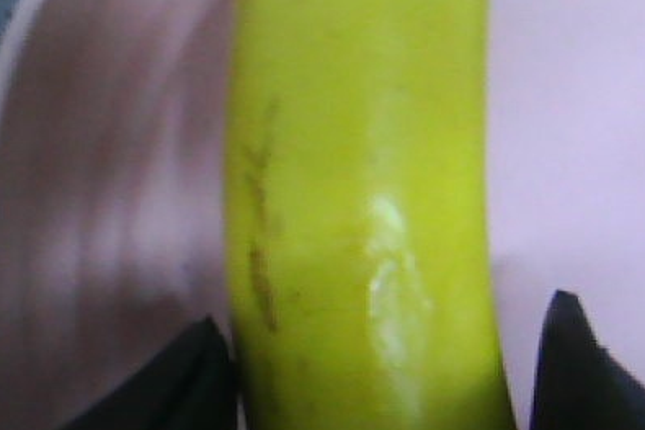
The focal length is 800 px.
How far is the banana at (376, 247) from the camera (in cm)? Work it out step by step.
Physical size ≈ 3.6 cm
Endpoints: (227, 262), (485, 237)
Size in the image = √((485 − 227)² + (262 − 237)²) = 259 px
Distance from the camera = focal length × physical size / size in the image = 800 × 3.6 / 259 = 11.1 cm
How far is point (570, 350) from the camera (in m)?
0.109
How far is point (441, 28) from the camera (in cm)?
11.0
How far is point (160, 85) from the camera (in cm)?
13.8
